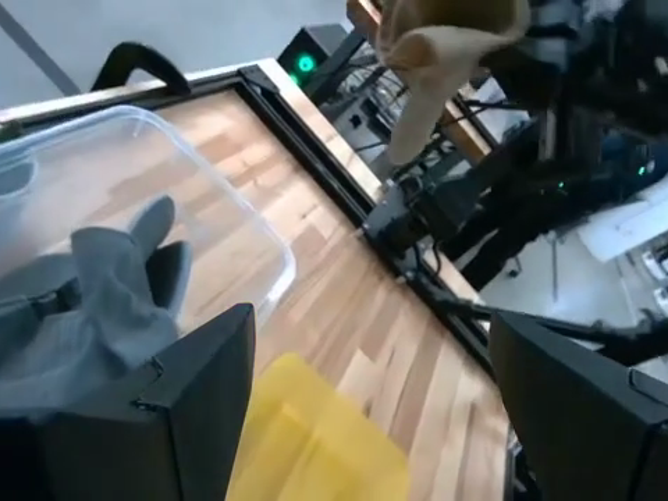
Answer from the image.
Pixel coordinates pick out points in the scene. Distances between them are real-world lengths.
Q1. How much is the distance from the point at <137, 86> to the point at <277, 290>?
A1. 0.397 metres.

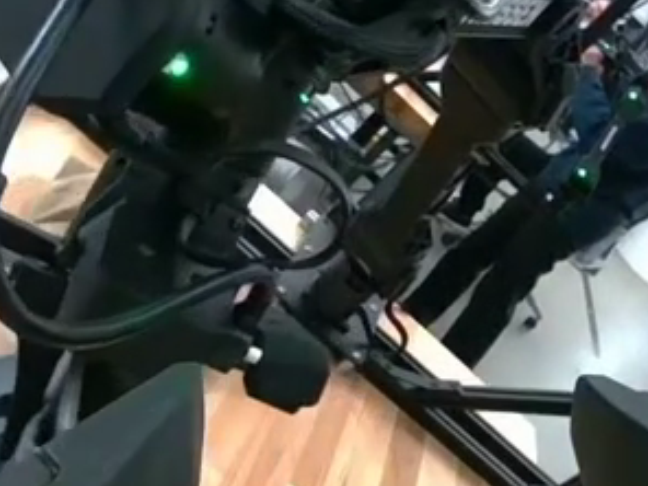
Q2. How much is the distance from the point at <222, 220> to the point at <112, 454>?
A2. 0.208 metres.

